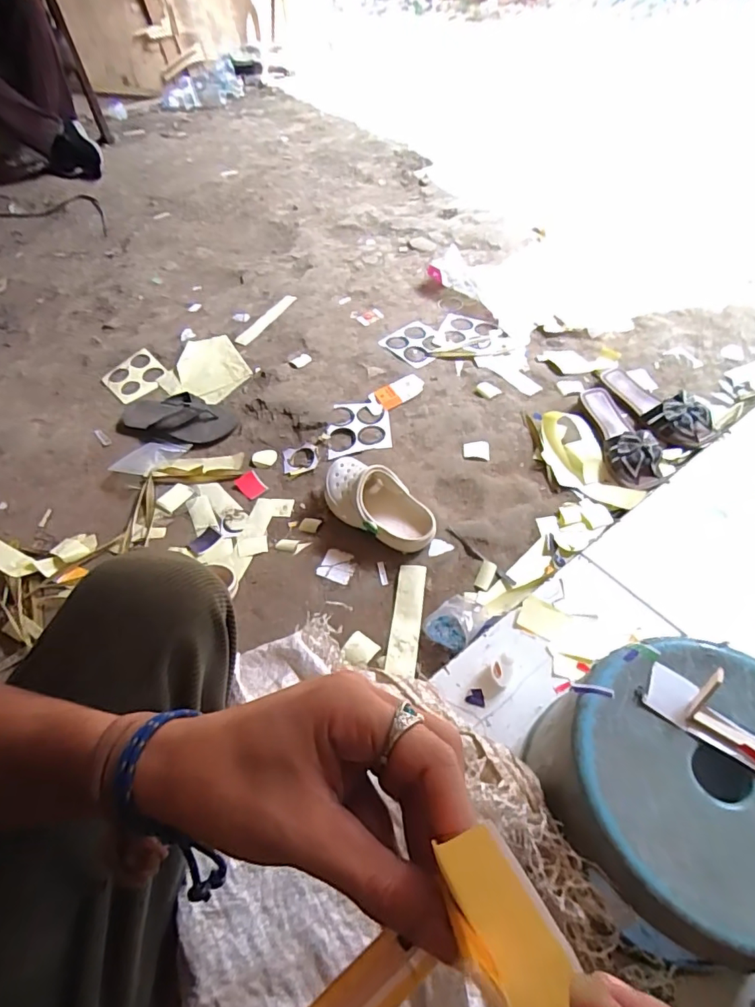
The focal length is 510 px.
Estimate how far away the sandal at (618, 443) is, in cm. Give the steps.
Edges: (601, 387), (643, 489)
True size ≈ 21.3 cm
Apparent size = sqrt((643 - 601)^2 + (489 - 387)^2) = 110 px
Depth = focal length * true size / apparent size = 510 * 21.3 / 110 = 98.8 cm
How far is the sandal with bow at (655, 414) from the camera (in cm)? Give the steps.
Edges: (598, 379), (716, 434)
True size ≈ 26.2 cm
Apparent size = sqrt((716 - 598)^2 + (434 - 379)^2) = 130 px
Depth = focal length * true size / apparent size = 510 * 26.2 / 130 = 102.8 cm
